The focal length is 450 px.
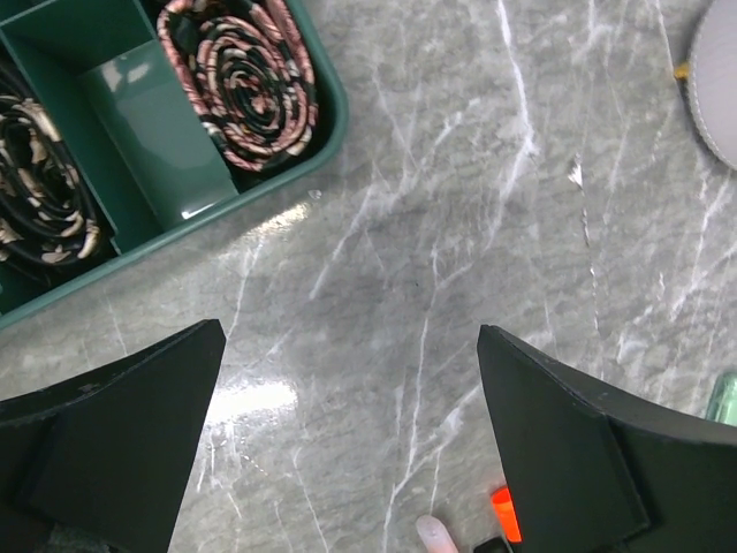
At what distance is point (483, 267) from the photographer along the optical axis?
0.998ft

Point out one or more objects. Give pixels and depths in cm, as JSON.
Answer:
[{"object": "dark green tray", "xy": [150, 128], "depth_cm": 26.9}]

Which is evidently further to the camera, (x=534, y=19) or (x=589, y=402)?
(x=534, y=19)

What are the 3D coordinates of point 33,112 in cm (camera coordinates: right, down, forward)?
(-15.1, -7.6, 20.2)

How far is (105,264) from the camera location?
196 millimetres

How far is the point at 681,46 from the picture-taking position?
0.997 ft

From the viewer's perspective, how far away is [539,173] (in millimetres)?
302

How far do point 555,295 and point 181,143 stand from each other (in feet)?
0.867

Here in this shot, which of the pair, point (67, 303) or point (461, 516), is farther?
point (461, 516)

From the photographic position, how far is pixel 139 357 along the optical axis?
108 millimetres

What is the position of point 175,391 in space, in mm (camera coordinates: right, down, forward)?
(-49, 29, 115)

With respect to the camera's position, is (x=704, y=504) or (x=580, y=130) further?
(x=580, y=130)

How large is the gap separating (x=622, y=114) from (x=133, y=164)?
0.320 metres

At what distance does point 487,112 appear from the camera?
0.963 ft

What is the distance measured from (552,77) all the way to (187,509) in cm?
37.6

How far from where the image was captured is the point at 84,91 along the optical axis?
26.2cm

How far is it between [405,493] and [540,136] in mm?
262

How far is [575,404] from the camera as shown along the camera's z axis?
82mm
